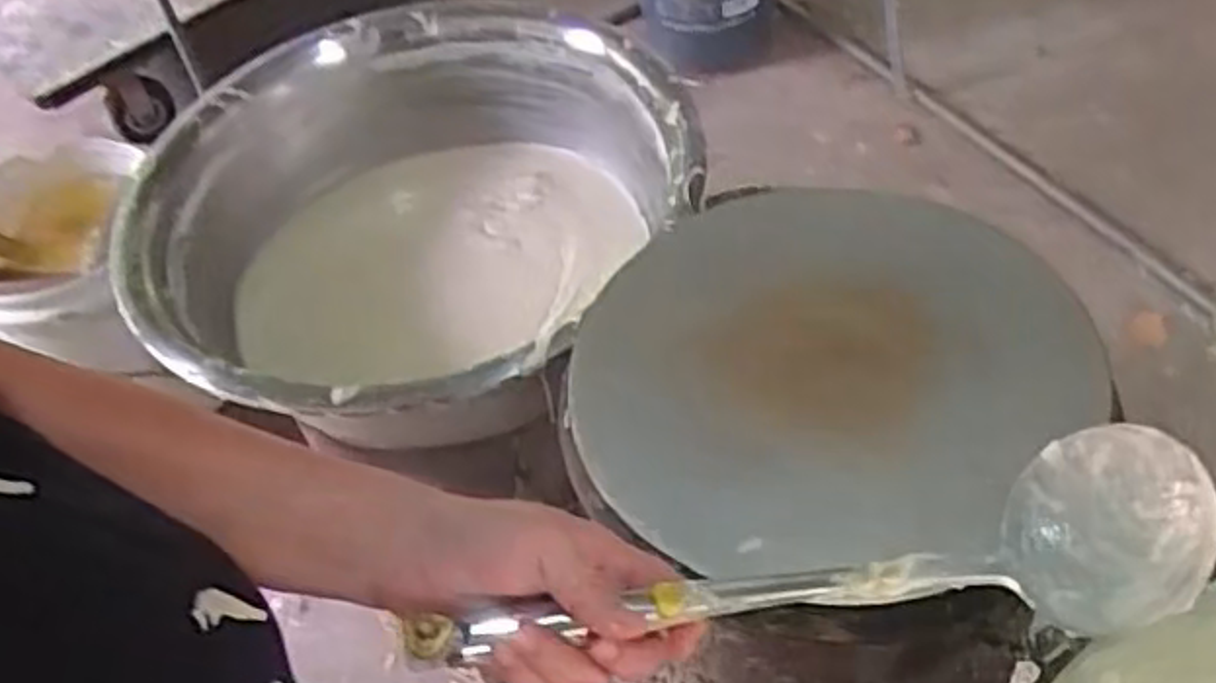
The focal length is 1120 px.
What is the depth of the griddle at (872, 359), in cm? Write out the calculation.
Opposite edges: (567, 387), (1114, 387)
Real span ≈ 40.3 cm
Apparent span = 1114 - 567 = 547 px
Depth = focal length · real span / apparent span = 1120 · 40.3 / 547 = 82.5 cm
